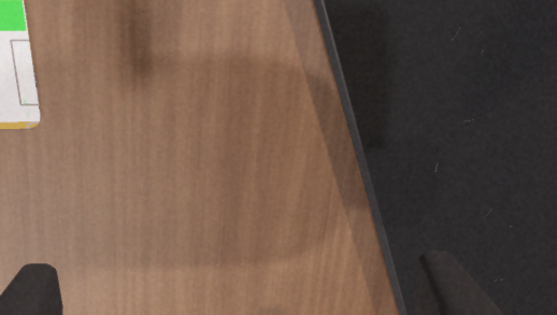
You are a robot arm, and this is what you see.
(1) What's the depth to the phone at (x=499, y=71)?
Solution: 0.177 meters
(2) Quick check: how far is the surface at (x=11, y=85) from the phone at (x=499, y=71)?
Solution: 0.114 meters
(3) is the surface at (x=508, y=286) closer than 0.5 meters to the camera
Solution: yes
